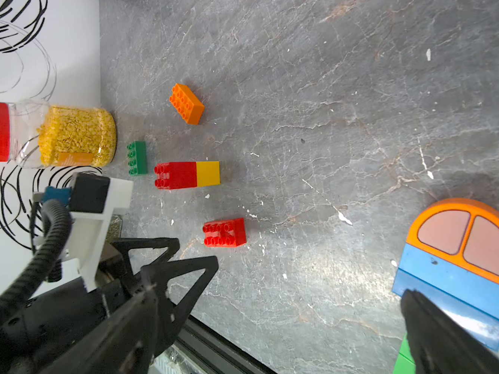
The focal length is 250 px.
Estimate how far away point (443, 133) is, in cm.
19.6
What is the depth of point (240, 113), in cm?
33.7
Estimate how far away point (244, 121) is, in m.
0.332
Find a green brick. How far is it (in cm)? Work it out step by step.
Position in the image: (135, 148)
Opposite edges: (135, 141), (138, 175)
Size in the image = sqrt((138 - 135)^2 + (175 - 141)^2) = 34 px
Actual size: about 6.4 cm
Distance from the camera = focal length * actual size / size in the image = 250 * 6.4 / 34 = 47.1 cm
